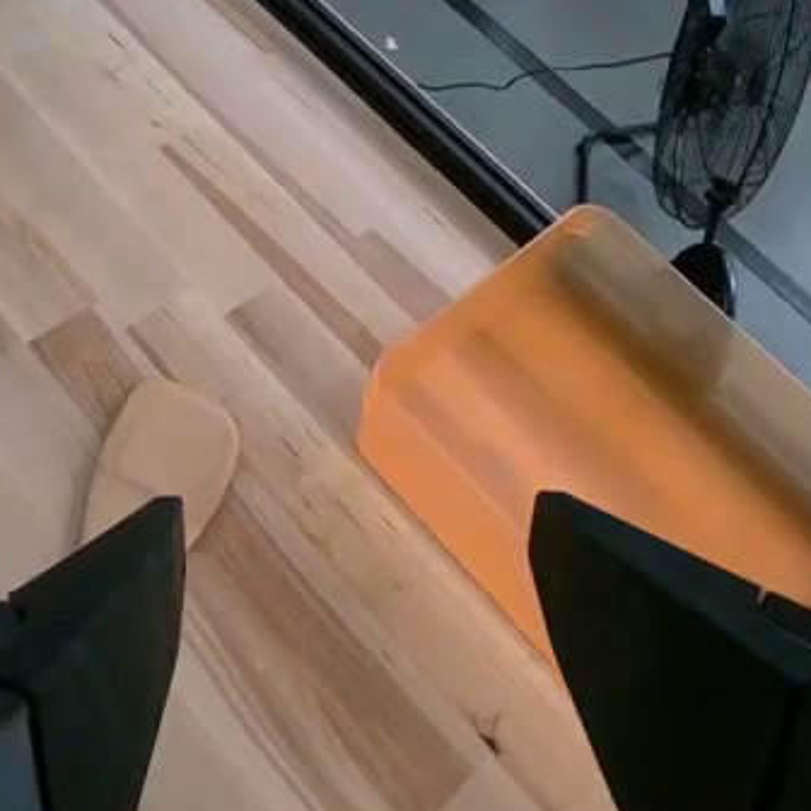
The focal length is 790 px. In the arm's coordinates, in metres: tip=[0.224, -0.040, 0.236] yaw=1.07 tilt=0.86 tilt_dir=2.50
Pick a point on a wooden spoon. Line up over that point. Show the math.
Wooden spoon: pixel (172, 440)
Going straight down, the gripper lands at: (226, 708)
Gap right in the picture ≈ -0.031 m
Gap up in the picture ≈ 0.122 m
Picture right, in the arm's axes = (cos(yaw), sin(yaw)) = (cos(1.07), sin(1.07)) = (0.480, 0.877)
Picture up, in the arm's axes = (-sin(yaw), cos(yaw)) = (-0.877, 0.480)
Move = gap right × picture right + gap up × picture up = -0.031 × (0.480, 0.877) + 0.122 × (-0.877, 0.480) = (-0.122, 0.031) m
New position = tip + move = (0.224, -0.040) + (-0.122, 0.031) = (0.102, -0.009) m
Distance to move = √((-0.122)² + 0.031²) = 0.126 m
Lined up already (within 0.02 m)? 0.126 ≥ 0.02, so no
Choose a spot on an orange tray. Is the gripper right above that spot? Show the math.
Orange tray: pixel (585, 387)
Going straight down, the gripper lands at: (226, 708)
Gap right in the picture ≈ 0.198 m
Gap up in the picture ≈ 0.174 m
Picture right, in the arm's axes = (cos(yaw), sin(yaw)) = (cos(1.07), sin(1.07)) = (0.480, 0.877)
Picture up, in the arm's axes = (-sin(yaw), cos(yaw)) = (-0.877, 0.480)
Move = gap right × picture right + gap up × picture up = 0.198 × (0.480, 0.877) + 0.174 × (-0.877, 0.480) = (-0.058, 0.257) m
New position = tip + move = (0.224, -0.040) + (-0.058, 0.257) = (0.166, 0.217) m
Distance to move = √((-0.058)² + 0.257²) = 0.263 m
Lined up (within 0.02 m)? 0.263 ≥ 0.02, so no
